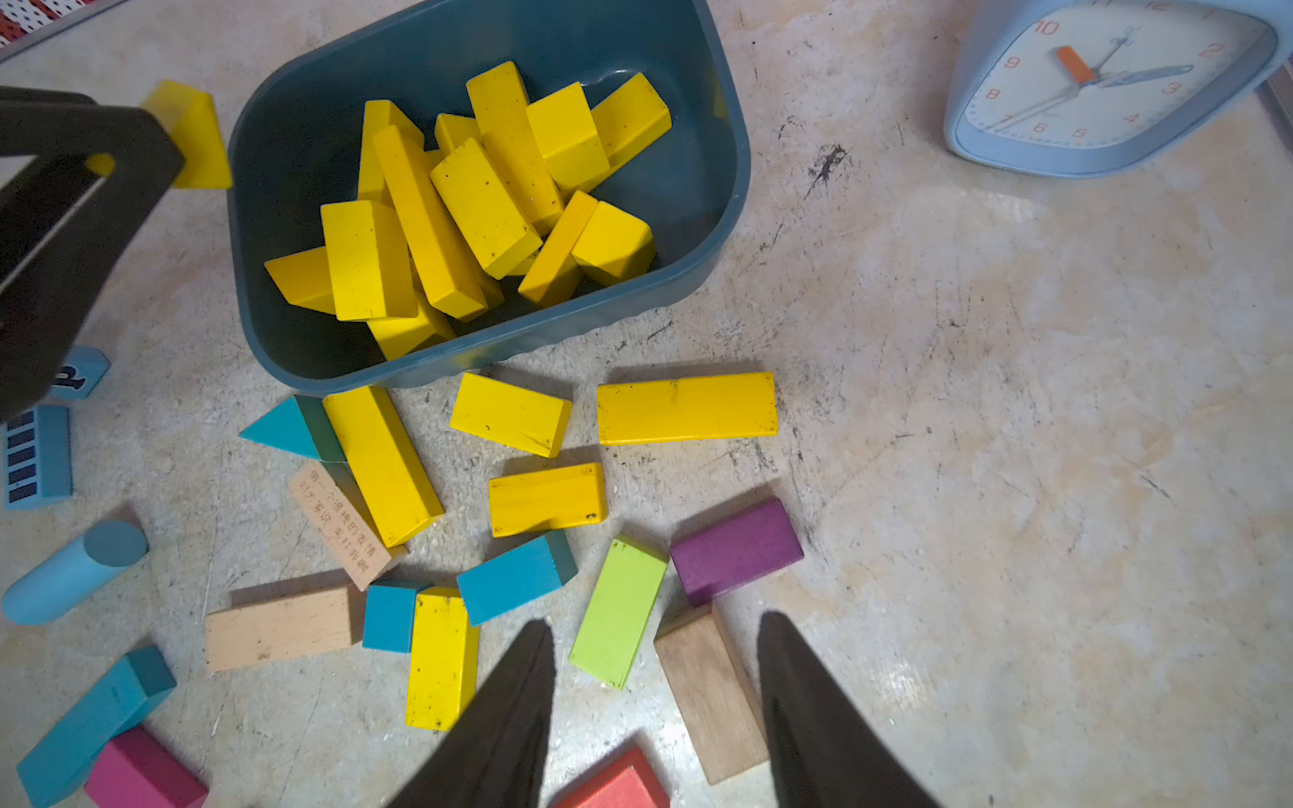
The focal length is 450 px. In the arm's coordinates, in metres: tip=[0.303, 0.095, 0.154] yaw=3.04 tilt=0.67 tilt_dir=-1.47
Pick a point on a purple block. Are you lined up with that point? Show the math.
Purple block: pixel (747, 545)
Spot straight below the gripper: (694, 564)
Offset right in the picture ≈ 0.026 m
Offset up in the picture ≈ 0.010 m
Picture right, in the arm's axes = (cos(yaw), sin(yaw)) = (cos(3.04), sin(3.04)) = (-0.995, 0.101)
Picture up, in the arm's axes = (-sin(yaw), cos(yaw)) = (-0.101, -0.995)
Move = offset right · picture right + offset up · picture up = 0.026 · (-0.995, 0.101) + 0.010 · (-0.101, -0.995) = (-0.027, -0.007) m
New position = tip + move = (0.303, 0.095) + (-0.027, -0.007) = (0.276, 0.088) m
Distance to move = √((-0.027)² + (-0.007)²) = 0.028 m
Lined up (within 0.02 m)? 0.028 ≥ 0.02, so no
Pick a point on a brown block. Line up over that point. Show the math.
Brown block: pixel (707, 677)
Spot straight below the gripper: (694, 564)
Offset right in the picture ≈ 0.006 m
Offset up in the picture ≈ -0.042 m
Picture right, in the arm's axes = (cos(yaw), sin(yaw)) = (cos(3.04), sin(3.04)) = (-0.995, 0.101)
Picture up, in the arm's axes = (-sin(yaw), cos(yaw)) = (-0.101, -0.995)
Move = offset right · picture right + offset up · picture up = 0.006 · (-0.995, 0.101) + (-0.042) · (-0.101, -0.995) = (-0.002, 0.042) m
New position = tip + move = (0.303, 0.095) + (-0.002, 0.042) = (0.301, 0.137) m
Distance to move = √((-0.002)² + 0.042²) = 0.042 m
Lined up to begin with (within 0.02 m)? 0.042 ≥ 0.02, so no
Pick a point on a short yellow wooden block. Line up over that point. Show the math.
Short yellow wooden block: pixel (379, 450)
Spot straight below the gripper: (694, 564)
Offset right in the picture ≈ -0.172 m
Offset up in the picture ≈ 0.053 m
Picture right, in the arm's axes = (cos(yaw), sin(yaw)) = (cos(3.04), sin(3.04)) = (-0.995, 0.101)
Picture up, in the arm's axes = (-sin(yaw), cos(yaw)) = (-0.101, -0.995)
Move = offset right · picture right + offset up · picture up = -0.172 · (-0.995, 0.101) + 0.053 · (-0.101, -0.995) = (0.166, -0.070) m
New position = tip + move = (0.303, 0.095) + (0.166, -0.070) = (0.469, 0.025) m
Distance to move = √(0.166² + (-0.070)²) = 0.180 m
Lined up to begin with (within 0.02 m)? 0.180 ≥ 0.02, so no
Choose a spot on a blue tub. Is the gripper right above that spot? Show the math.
Blue tub: pixel (411, 60)
Spot straight below the gripper: (694, 564)
Offset right in the picture ≈ -0.142 m
Offset up in the picture ≈ 0.239 m
Picture right, in the arm's axes = (cos(yaw), sin(yaw)) = (cos(3.04), sin(3.04)) = (-0.995, 0.101)
Picture up, in the arm's axes = (-sin(yaw), cos(yaw)) = (-0.101, -0.995)
Move = offset right · picture right + offset up · picture up = -0.142 · (-0.995, 0.101) + 0.239 · (-0.101, -0.995) = (0.117, -0.252) m
New position = tip + move = (0.303, 0.095) + (0.117, -0.252) = (0.420, -0.157) m
Distance to move = √(0.117² + (-0.252)²) = 0.278 m
Lined up (within 0.02 m)? 0.278 ≥ 0.02, so no
